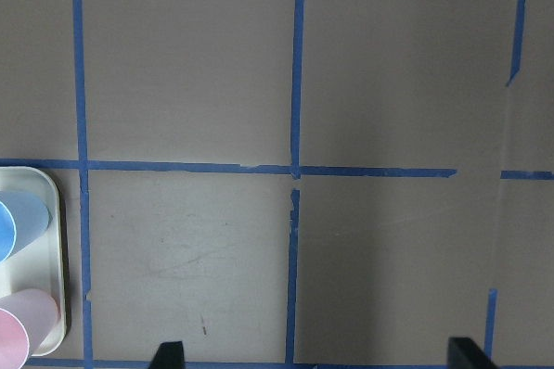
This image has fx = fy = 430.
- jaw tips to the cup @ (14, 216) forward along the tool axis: 25.0 centimetres
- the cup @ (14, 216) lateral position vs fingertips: Left by 26.8 centimetres
